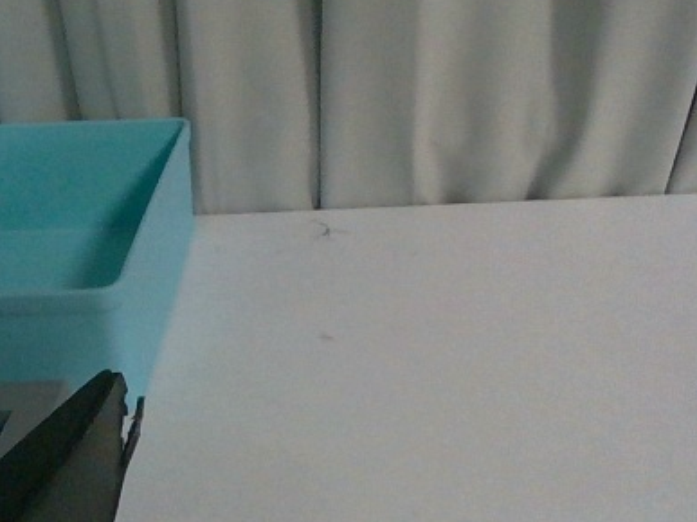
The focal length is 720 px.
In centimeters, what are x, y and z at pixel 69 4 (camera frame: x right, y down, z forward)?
(-20.0, -18.4, 49.7)

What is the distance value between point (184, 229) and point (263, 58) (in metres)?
0.14

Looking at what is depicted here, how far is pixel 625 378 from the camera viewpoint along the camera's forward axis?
471 mm

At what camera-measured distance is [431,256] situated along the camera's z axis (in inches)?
23.00

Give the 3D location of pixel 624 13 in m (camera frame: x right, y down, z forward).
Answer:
(0.205, -0.185, 0.527)

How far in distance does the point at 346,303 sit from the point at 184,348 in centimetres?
12.1

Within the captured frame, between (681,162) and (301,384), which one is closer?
(301,384)

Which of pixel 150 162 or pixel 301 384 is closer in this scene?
pixel 301 384

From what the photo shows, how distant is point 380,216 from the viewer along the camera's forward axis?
631mm

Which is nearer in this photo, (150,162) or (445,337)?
(445,337)

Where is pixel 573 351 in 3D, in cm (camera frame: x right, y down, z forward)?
(15.2, 6.1, 49.2)

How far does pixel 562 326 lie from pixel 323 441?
0.20 m

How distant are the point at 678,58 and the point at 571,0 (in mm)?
97

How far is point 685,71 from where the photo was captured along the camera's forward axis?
556 millimetres

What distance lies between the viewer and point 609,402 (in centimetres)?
45.3

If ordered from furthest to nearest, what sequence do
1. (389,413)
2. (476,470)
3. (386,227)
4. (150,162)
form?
(386,227), (150,162), (389,413), (476,470)

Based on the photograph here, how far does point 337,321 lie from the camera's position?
1.703 feet

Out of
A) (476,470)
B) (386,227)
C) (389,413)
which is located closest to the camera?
(476,470)

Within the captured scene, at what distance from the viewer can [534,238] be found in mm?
607

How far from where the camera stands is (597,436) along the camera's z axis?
0.43m

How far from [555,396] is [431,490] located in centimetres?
10.9

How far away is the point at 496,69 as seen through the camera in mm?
554

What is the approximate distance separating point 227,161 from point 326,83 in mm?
106
